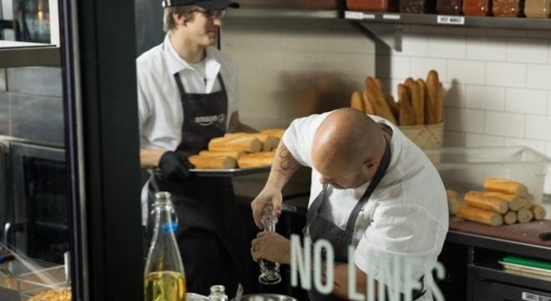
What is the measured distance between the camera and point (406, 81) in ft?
8.82

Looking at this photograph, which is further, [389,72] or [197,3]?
[389,72]

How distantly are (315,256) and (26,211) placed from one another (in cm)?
91

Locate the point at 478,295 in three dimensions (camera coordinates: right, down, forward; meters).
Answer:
(0.43, 0.30, 2.20)

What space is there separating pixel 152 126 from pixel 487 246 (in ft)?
2.55

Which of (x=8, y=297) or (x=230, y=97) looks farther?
(x=230, y=97)

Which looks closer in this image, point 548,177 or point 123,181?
point 123,181

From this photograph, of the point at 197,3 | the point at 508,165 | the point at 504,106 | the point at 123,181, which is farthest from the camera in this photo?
the point at 504,106

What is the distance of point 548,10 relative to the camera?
104 inches

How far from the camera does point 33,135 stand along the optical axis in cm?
239

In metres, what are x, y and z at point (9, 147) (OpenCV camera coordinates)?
(-0.62, -0.01, 2.44)

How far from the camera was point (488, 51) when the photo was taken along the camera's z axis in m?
2.89

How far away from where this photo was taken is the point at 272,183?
1.96m

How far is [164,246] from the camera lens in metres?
1.54

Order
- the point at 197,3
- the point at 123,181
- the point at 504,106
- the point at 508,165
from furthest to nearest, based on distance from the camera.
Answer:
1. the point at 504,106
2. the point at 508,165
3. the point at 197,3
4. the point at 123,181

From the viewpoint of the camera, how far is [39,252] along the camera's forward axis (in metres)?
2.26

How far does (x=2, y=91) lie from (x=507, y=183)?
3.93 feet

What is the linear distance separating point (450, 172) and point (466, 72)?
84cm

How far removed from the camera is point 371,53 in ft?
8.73

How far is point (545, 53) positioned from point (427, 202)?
130 centimetres

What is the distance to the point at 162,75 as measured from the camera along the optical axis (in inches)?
82.9

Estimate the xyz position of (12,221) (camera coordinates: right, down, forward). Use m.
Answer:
(-0.62, 0.17, 2.47)

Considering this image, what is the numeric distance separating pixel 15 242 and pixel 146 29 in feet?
1.96
